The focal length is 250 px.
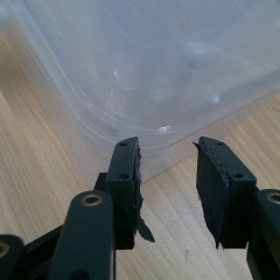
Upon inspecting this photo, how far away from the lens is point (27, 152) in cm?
20.8

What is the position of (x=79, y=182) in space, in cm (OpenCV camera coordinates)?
(-4.8, 3.4, 20.6)

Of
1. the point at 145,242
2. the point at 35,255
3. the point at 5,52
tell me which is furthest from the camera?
the point at 5,52

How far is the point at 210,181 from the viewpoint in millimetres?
86

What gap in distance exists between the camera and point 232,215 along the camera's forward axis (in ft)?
0.243

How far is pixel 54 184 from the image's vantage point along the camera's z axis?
20.1cm

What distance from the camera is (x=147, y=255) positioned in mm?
193

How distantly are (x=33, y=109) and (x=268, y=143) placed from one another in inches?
9.45

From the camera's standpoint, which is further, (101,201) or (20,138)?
(20,138)

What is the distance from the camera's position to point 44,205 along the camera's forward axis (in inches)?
7.57

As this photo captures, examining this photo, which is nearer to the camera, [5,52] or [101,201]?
[101,201]

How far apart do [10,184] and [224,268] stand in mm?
180

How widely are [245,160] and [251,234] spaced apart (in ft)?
0.640

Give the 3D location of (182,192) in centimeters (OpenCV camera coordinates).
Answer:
(3.7, 4.7, 22.2)

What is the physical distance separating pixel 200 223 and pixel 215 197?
0.471 feet

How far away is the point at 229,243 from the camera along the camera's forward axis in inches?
3.04

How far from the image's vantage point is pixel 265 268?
6.5 cm
